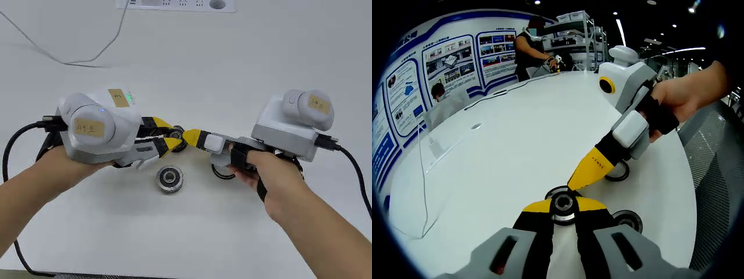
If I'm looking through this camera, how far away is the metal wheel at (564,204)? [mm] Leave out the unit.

117

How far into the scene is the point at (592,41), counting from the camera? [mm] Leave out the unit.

1994

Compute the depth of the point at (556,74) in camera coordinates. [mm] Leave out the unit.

1290

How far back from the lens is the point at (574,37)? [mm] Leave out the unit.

1698

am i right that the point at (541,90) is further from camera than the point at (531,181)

Yep

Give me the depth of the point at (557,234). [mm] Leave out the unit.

108

